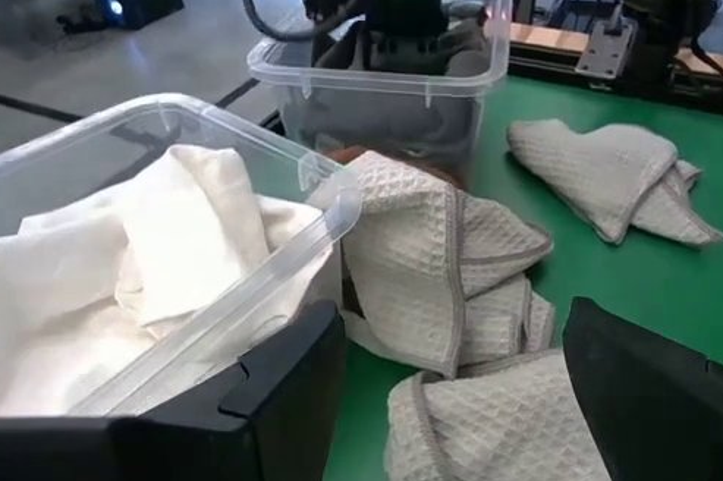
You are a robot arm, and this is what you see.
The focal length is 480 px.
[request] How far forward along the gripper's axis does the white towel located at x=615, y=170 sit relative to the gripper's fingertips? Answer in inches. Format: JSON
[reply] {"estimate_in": 13.1}
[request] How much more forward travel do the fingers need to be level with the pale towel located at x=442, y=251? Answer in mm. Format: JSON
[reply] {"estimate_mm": 129}
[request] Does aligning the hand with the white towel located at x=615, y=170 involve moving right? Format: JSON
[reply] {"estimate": true}
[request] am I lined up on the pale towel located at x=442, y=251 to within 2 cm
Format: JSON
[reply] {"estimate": false}
